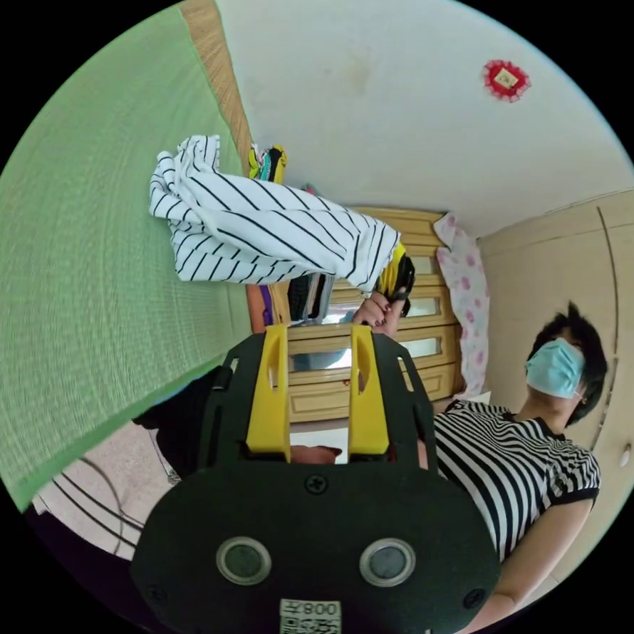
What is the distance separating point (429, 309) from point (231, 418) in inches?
65.38

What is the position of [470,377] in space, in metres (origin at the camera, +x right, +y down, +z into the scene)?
(1.395, 0.522, 1.443)

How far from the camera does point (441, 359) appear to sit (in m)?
1.473

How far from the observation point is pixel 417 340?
1.458m

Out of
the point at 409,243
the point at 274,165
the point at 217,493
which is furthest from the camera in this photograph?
the point at 409,243

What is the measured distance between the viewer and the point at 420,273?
4.647 ft

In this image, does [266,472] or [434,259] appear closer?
[266,472]

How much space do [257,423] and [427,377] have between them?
5.724 feet

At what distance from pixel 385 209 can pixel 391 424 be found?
5.484 feet

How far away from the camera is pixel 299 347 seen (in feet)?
4.238

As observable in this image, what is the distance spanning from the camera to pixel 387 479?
0.043m

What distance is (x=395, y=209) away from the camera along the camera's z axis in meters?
1.431

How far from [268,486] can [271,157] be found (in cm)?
103.7

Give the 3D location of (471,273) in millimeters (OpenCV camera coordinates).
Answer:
(1380, -412, 1464)

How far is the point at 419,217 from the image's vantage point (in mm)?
1413

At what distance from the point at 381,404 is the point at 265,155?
1012mm

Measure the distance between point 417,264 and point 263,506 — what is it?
1658mm

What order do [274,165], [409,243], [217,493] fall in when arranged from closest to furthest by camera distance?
[217,493]
[274,165]
[409,243]

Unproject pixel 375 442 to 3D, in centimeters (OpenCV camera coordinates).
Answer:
(2.0, 4.3, 6.0)

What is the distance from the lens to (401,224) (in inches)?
54.94

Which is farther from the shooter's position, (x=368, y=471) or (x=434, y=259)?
(x=434, y=259)

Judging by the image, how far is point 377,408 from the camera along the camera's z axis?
0.071m
